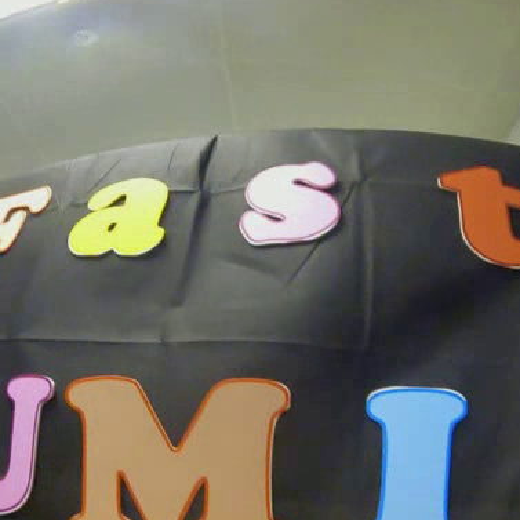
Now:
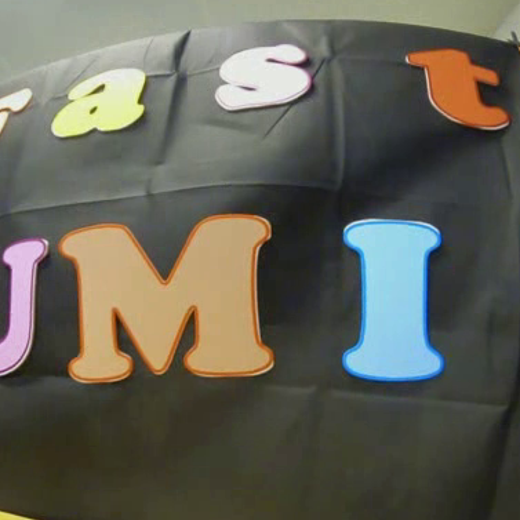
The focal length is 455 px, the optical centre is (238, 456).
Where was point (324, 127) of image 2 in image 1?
[352, 272]
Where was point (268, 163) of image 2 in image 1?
[291, 316]
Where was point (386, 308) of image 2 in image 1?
[406, 486]
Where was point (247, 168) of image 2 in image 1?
[268, 322]
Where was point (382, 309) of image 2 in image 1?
[402, 488]
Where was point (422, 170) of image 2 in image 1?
[450, 324]
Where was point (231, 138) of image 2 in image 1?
[253, 281]
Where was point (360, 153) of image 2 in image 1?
[387, 306]
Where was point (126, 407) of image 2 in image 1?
out of view
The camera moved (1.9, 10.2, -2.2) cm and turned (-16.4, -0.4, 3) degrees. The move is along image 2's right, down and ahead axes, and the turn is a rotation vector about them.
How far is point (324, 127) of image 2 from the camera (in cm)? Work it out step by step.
Same point in image 1: (352, 272)
Lens distortion: too large to triangulate
Depth ≈ 53.4 cm
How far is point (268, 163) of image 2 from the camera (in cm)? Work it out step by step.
Same point in image 1: (291, 316)
Lens distortion: too large to triangulate
Depth ≈ 57.1 cm
